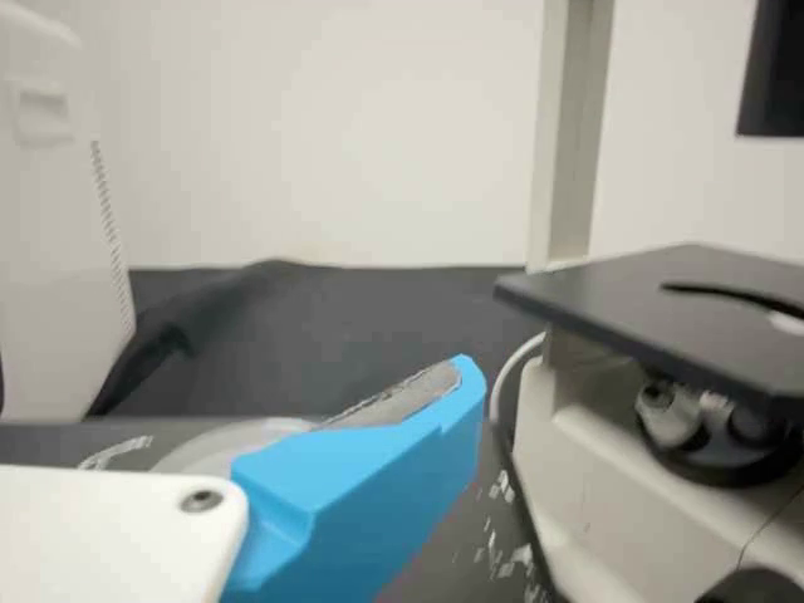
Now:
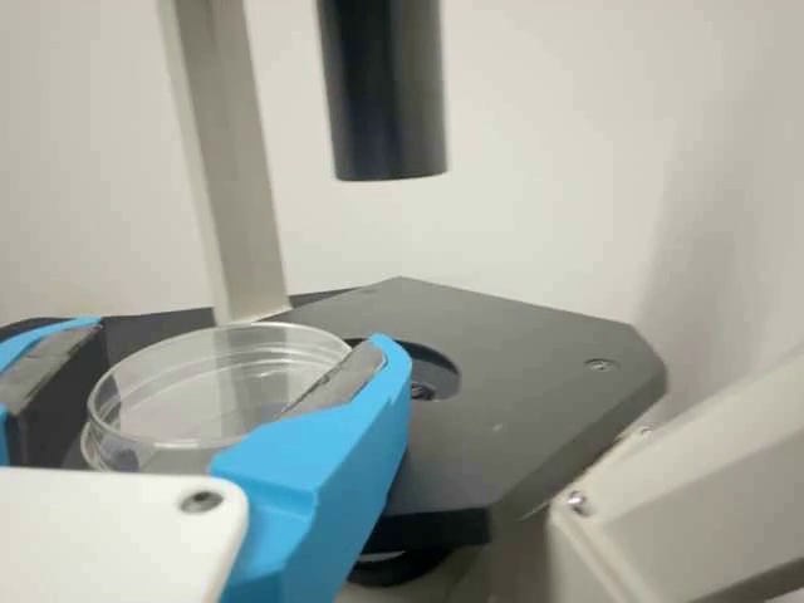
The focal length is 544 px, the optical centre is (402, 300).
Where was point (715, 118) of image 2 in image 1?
out of view
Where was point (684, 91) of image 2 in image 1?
out of view
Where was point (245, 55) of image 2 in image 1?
[606, 24]
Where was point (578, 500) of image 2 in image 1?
out of view
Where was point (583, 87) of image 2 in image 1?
out of view
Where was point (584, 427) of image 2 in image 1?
out of view
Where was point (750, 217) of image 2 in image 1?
out of view
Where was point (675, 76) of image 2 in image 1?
out of view
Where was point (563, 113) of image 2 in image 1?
out of view
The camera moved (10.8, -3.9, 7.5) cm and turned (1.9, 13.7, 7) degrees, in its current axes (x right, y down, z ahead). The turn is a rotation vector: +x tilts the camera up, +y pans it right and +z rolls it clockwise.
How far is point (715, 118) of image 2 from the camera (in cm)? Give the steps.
Match in image 1: out of view, so can't triangulate
Estimated depth ≈ 39.2 cm
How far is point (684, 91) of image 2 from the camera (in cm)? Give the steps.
Match in image 1: out of view, so can't triangulate
Estimated depth ≈ 40.0 cm
